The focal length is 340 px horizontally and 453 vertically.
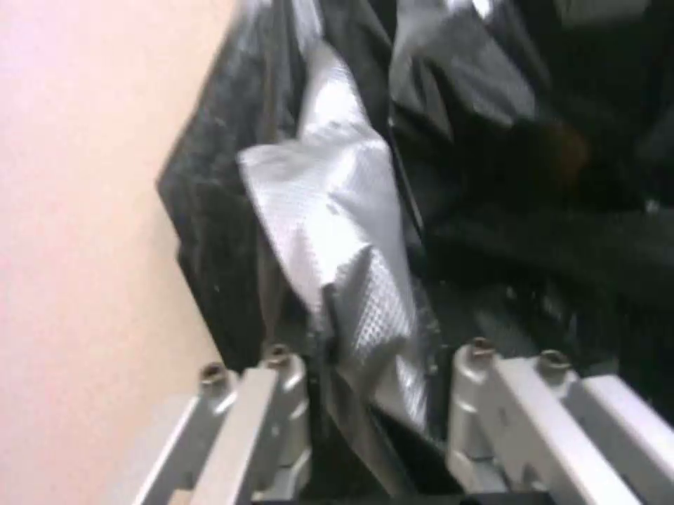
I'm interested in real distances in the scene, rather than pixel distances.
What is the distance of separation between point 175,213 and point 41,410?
0.364 feet

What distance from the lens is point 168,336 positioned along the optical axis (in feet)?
0.668

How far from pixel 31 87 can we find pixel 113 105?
0.122 ft

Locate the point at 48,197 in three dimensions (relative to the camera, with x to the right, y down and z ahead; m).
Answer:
(-0.153, -0.023, 0.180)

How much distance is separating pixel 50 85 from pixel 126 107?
0.116 feet

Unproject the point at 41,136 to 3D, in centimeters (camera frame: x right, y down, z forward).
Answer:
(-15.4, -4.6, 17.6)

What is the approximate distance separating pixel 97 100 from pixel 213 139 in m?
0.063

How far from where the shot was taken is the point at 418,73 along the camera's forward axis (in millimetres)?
114

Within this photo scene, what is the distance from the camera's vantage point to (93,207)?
186 millimetres

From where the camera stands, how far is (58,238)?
0.183 metres

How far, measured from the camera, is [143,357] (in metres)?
0.201

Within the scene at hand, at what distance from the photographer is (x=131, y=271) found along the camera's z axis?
0.638ft

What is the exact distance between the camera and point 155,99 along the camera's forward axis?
0.188 metres

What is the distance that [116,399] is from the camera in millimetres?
199

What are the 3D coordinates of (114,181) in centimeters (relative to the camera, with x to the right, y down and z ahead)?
(-12.2, -3.1, 18.7)

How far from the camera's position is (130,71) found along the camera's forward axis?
0.602 ft

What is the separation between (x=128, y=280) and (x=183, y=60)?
98 mm

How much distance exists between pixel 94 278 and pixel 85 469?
0.282 feet
